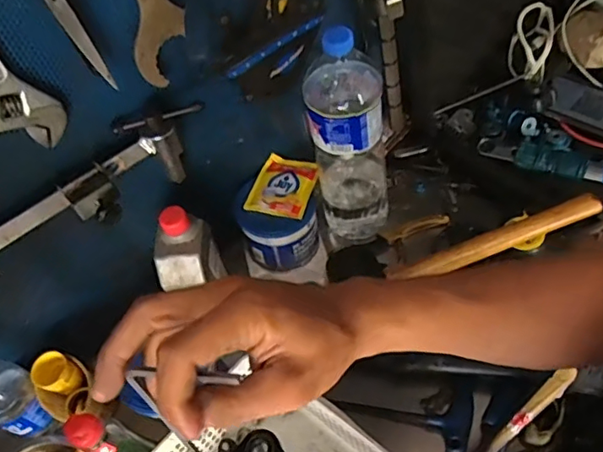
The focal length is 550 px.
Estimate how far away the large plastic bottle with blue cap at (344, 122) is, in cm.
67.2
